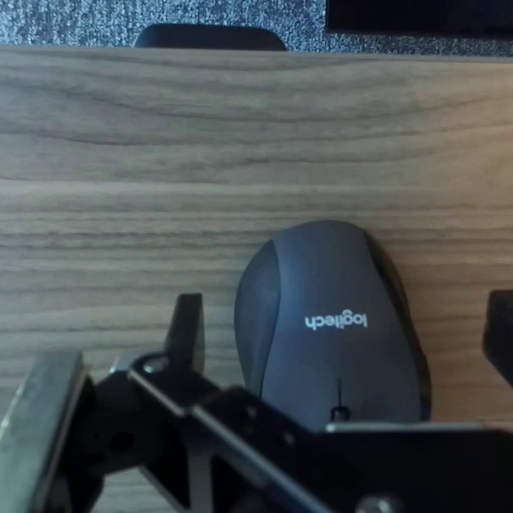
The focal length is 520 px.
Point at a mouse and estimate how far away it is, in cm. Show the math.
Location: (332, 292)
Edges: (235, 331), (409, 317)
Size in the image = √((409 − 235)² + (331 − 317)²) = 175 px
Actual size ≈ 6.3 cm
Depth = focal length × actual size ÷ size in the image = 520 × 6.3 ÷ 175 = 18.7 cm
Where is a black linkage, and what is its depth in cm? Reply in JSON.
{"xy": [410, 463], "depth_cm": 8.7}
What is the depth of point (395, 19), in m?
0.850
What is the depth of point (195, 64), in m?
0.201
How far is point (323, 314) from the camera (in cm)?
17.7
